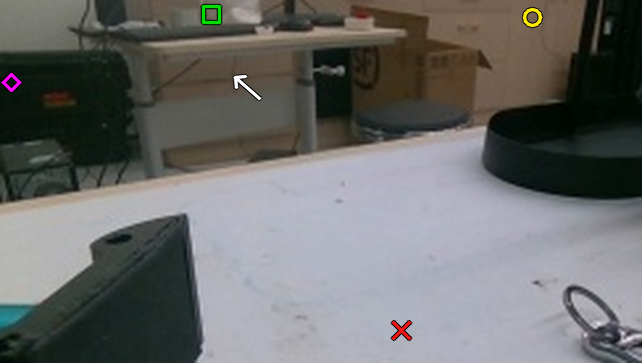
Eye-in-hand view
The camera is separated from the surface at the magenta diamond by 2.37 meters.
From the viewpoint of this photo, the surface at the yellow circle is 3.06 meters away.
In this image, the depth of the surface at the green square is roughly 1.86 meters.
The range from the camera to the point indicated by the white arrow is 2.26 meters.
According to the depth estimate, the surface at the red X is 0.24 meters from the camera.
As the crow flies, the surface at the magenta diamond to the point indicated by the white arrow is 0.85 meters.
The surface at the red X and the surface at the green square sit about 1.76 meters from each other.
